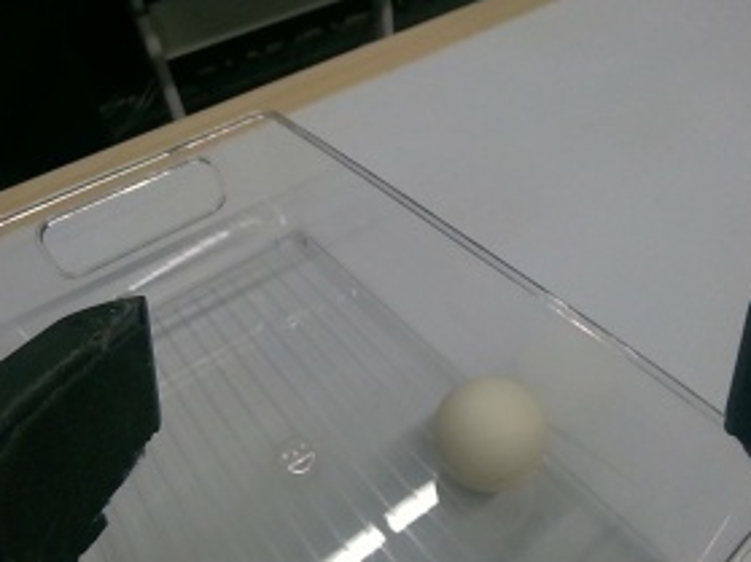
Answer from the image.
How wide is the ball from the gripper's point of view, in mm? Something like 39mm.
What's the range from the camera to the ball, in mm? The ball sits about 198mm away.
